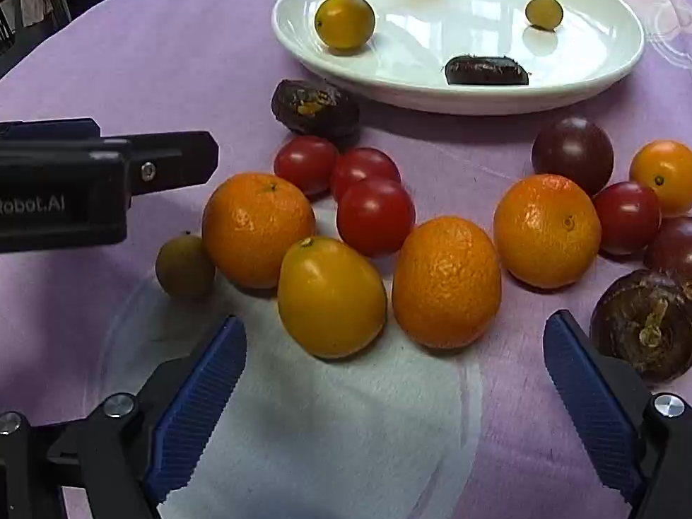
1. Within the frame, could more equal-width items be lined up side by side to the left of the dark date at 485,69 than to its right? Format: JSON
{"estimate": "yes"}
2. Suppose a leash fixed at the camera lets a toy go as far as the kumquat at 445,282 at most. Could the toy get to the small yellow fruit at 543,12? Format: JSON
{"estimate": "no"}
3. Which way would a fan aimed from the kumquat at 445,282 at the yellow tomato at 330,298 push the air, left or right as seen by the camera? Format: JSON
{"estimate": "left"}
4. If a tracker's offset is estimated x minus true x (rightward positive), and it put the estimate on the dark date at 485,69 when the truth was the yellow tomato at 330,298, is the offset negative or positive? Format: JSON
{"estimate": "positive"}
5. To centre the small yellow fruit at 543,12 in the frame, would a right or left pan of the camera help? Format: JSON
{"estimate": "right"}
